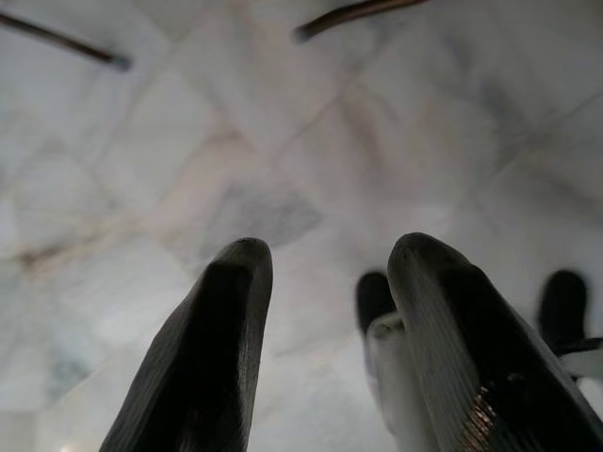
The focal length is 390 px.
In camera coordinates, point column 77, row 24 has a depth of 33 in.
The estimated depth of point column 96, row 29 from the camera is 32 in.
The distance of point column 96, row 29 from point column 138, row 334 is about 25 in.
